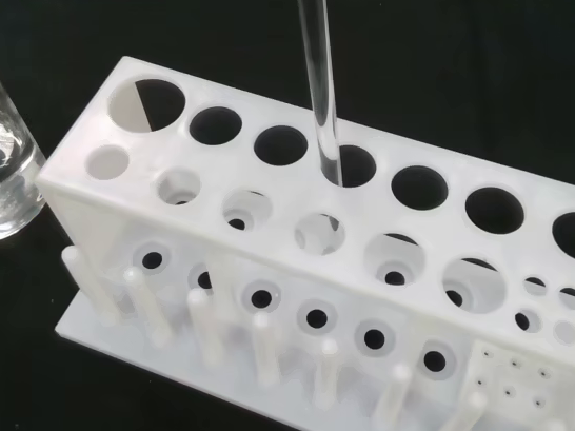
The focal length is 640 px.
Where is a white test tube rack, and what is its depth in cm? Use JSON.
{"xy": [407, 293], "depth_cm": 21.9}
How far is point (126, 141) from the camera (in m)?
0.254
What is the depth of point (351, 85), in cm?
38.7
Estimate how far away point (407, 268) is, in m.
0.315
